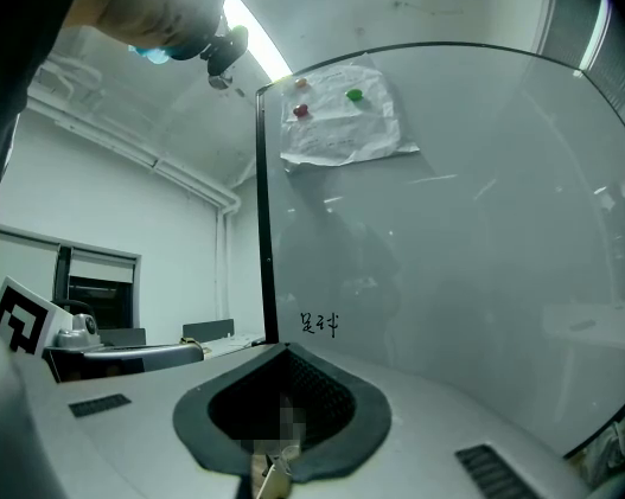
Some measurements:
Question: Straight-line distance, the spot at <372, 244> to the whiteboard @ <442, 247> in millimetres?
Answer: 82

Question: What distance is there between the spot at <145, 350> and the spot at <335, 318> in millimetres?
Answer: 192

Question: Depth reading at the whiteboard @ <442, 247> in millimetres?
Answer: 188

Question: What's the distance from my viewpoint to the spot at <382, 282> in millimetres?
Answer: 199

